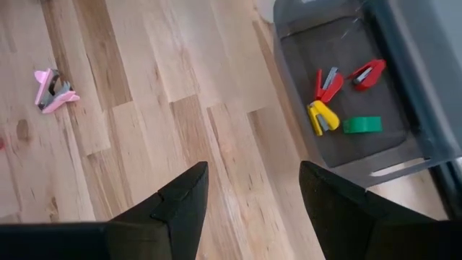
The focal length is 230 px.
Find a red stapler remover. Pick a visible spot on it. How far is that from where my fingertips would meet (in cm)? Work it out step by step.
Where the fingertips would meet: pixel (257, 169), depth ≈ 10.9 cm
Red stapler remover: pixel (366, 76), depth ≈ 26.9 cm
Ahead = object depth - fingertip depth = 26.9 - 10.9 = 16.0 cm
Right of the fingertips ≈ 14.2 cm
Down from the fingertips ≈ -8.1 cm
Total distance = √(ahead² + right² + down²) = √(16.0² + 14.2² + (-8.1)²) = 22.9 cm
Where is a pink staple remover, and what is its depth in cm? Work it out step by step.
Location: (50, 100)
Edges: (44, 71), (59, 105)
Apparent size = √((59 - 44)² + (105 - 71)²) = 37 px
Real size ≈ 4.4 cm
Depth = focal length · real size / apparent size = 230 · 4.4 / 37 = 27.4 cm
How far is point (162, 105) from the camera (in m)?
0.300
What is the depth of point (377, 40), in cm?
28.3
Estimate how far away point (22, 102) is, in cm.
30.9
